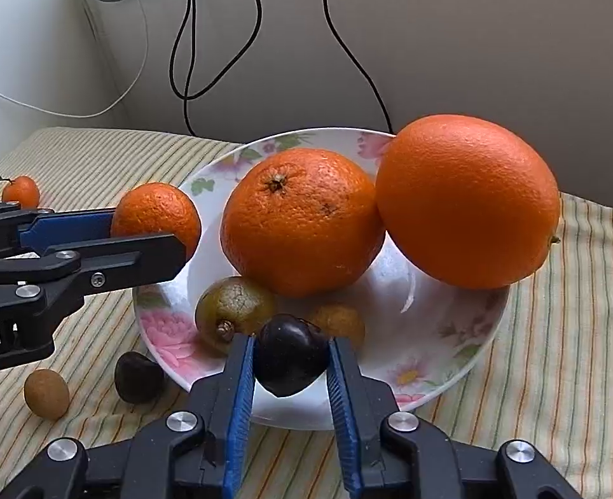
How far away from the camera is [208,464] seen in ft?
0.224

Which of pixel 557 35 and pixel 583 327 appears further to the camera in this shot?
pixel 557 35

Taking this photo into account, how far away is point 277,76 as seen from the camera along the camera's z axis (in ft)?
1.320

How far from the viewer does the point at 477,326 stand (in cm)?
14.2

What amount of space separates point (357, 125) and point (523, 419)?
0.351 metres

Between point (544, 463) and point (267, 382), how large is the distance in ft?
0.264

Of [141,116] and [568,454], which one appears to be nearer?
[568,454]

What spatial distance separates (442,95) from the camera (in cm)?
35.1

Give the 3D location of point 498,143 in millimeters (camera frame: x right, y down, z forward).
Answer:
(67, -36, 120)

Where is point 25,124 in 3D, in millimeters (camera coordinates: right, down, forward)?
(-368, -166, 399)

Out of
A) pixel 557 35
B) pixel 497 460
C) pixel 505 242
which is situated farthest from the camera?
pixel 557 35

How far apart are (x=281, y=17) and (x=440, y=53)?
16.2cm

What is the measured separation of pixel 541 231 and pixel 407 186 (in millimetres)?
51

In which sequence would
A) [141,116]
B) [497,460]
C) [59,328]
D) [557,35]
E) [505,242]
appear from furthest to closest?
[141,116], [557,35], [59,328], [505,242], [497,460]

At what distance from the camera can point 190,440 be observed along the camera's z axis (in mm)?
72

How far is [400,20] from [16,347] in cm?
36.9

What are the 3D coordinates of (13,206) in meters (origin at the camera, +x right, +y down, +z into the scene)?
(-0.141, -0.021, 0.149)

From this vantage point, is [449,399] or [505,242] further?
[449,399]

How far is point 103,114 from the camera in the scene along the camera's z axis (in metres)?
0.516

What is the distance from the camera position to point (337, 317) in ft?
0.505

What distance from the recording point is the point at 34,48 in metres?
0.373

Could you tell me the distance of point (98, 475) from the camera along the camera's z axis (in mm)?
61

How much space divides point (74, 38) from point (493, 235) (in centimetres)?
57.6
